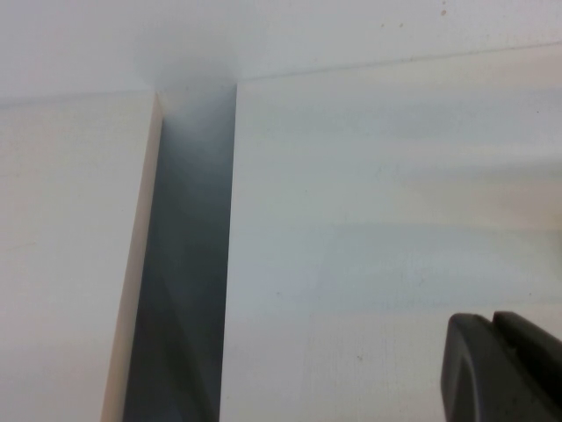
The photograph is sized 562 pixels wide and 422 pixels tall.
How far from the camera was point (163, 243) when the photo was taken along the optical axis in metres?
0.786

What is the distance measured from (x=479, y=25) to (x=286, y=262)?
383mm

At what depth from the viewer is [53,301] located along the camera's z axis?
14.54 inches

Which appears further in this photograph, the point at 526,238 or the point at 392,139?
the point at 392,139

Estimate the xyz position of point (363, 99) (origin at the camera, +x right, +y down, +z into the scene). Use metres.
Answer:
(0.086, -0.120, 0.542)

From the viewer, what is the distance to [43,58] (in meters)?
0.608

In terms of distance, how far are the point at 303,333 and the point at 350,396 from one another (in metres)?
0.049

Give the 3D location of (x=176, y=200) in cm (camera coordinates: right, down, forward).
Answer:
(-14.0, -2.5, 73.5)

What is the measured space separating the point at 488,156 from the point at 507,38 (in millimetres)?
223

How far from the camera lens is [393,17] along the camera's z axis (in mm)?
573

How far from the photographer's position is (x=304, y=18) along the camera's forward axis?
57.5 cm

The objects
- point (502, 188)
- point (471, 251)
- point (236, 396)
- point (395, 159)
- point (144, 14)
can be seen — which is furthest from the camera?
point (144, 14)

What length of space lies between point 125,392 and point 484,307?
22.7cm

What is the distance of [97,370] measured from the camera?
1.048 ft

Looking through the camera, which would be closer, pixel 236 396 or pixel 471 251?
pixel 236 396

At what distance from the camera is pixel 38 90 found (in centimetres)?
63.4

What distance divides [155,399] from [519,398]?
1013 mm

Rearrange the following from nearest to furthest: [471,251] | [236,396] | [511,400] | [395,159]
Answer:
1. [511,400]
2. [236,396]
3. [471,251]
4. [395,159]

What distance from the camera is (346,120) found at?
1.686 ft

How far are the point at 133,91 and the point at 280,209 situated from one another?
12.24 inches

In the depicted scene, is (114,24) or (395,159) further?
(114,24)

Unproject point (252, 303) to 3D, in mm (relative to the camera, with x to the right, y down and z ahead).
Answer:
(-17, 55, 341)

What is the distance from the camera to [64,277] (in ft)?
1.273
